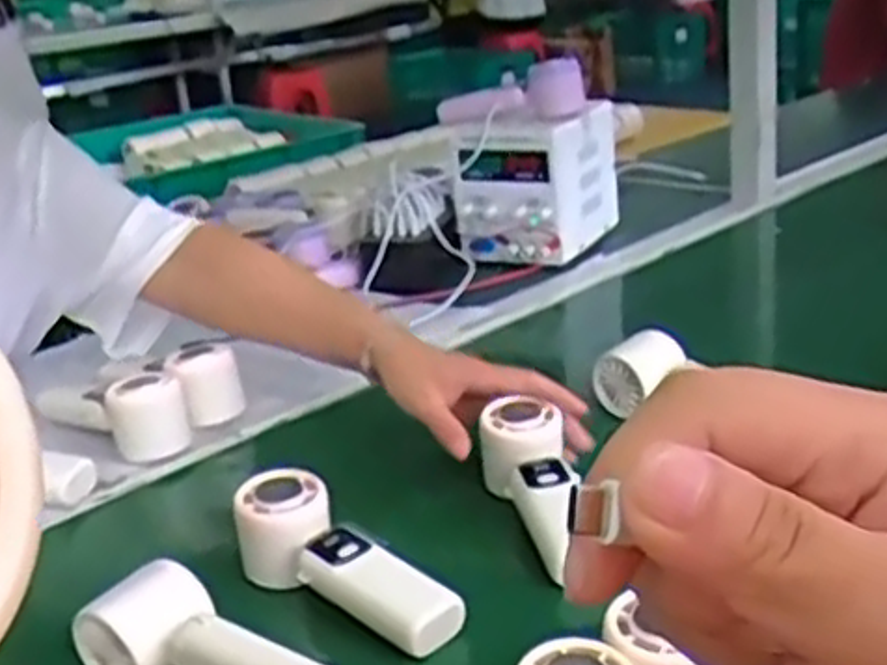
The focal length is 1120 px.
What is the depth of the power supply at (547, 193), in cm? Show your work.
Edge pixels: (454, 183), (617, 182)
Physical size ≈ 19.4 cm
Size in pixels = √((617 - 454)² + (183 - 182)²) = 163 px
Depth = focal length × physical size / size in pixels = 1120 × 19.4 / 163 = 133.3 cm
